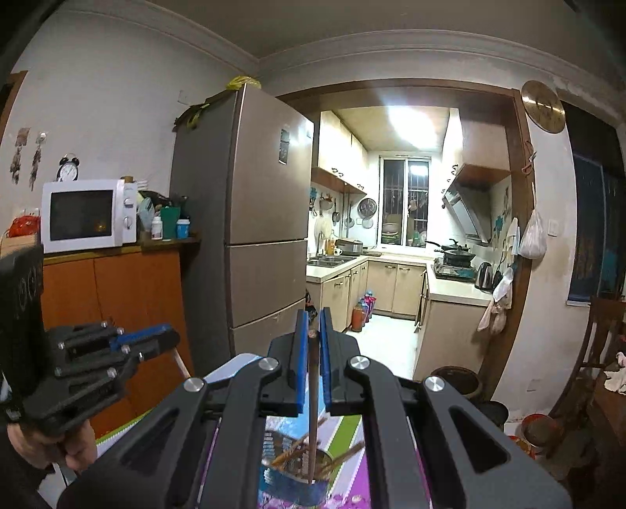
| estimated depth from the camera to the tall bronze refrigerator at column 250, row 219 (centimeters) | 96 |
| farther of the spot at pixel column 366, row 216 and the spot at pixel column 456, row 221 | spot at pixel column 366, row 216 |
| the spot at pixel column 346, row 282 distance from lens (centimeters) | 234 |
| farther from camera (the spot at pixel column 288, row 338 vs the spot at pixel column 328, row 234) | spot at pixel column 328, row 234 |
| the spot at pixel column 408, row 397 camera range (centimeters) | 7 |
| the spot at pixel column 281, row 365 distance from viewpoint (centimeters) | 8 |
